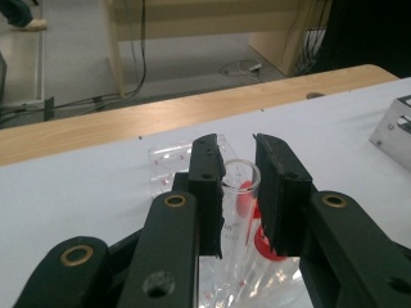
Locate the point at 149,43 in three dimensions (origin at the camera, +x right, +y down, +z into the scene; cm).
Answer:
(-44.5, -87.6, 222.2)

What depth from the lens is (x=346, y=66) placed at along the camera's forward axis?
1411 mm

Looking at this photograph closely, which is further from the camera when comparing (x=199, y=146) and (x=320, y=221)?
(x=199, y=146)

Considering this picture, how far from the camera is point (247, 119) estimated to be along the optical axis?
42.7cm

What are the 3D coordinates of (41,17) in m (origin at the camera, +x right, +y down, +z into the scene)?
(-1.448, -1.210, 2.457)

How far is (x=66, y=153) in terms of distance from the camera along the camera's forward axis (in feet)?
1.144

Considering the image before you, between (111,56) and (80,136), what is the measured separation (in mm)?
1390

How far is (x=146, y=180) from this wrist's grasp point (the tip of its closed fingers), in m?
0.233

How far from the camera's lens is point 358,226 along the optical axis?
2.49 inches

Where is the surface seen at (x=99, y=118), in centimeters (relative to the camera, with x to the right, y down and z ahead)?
(-16.5, -5.5, 43.6)

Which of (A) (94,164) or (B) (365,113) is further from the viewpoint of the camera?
(B) (365,113)

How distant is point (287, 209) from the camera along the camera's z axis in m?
0.082

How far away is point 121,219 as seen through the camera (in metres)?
0.289

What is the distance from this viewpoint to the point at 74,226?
0.913 feet

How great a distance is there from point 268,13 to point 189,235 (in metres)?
1.786

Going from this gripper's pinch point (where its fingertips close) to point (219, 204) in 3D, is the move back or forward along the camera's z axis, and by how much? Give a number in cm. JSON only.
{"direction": "back", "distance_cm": 2.9}

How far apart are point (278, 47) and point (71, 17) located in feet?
6.150

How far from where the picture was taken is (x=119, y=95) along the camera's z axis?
5.415 feet

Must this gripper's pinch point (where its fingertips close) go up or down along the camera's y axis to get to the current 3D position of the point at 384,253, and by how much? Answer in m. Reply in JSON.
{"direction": "down", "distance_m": 0.018}

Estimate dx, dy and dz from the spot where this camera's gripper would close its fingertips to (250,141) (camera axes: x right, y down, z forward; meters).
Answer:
(0.053, -0.019, 0.281)

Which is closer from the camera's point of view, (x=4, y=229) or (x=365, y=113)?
(x=4, y=229)

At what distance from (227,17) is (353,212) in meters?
1.649

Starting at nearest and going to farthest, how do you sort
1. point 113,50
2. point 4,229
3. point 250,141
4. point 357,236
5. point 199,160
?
point 357,236 → point 199,160 → point 4,229 → point 250,141 → point 113,50

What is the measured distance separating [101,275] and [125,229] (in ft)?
0.779

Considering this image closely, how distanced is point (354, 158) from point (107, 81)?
65.83 inches

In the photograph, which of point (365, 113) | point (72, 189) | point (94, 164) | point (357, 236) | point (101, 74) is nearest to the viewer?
point (357, 236)

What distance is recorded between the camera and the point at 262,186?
0.329 feet
